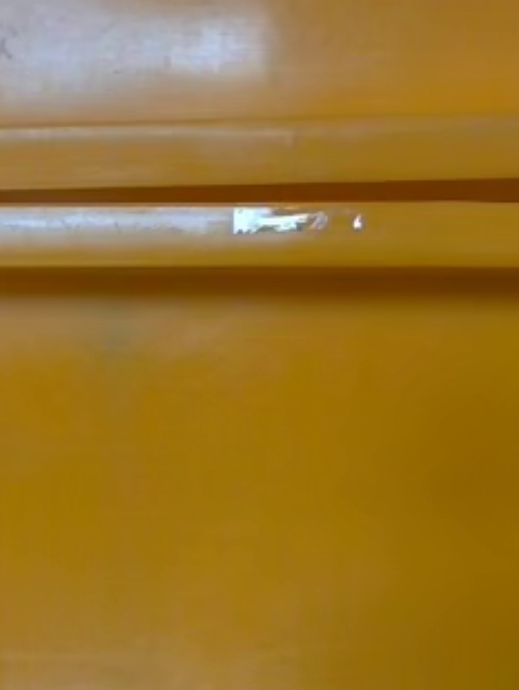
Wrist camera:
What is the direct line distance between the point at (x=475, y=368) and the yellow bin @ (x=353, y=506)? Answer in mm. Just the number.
61

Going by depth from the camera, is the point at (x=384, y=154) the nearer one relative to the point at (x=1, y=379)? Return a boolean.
True

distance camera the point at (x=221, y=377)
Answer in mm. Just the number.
289

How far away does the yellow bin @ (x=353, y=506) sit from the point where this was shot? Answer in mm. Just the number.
290

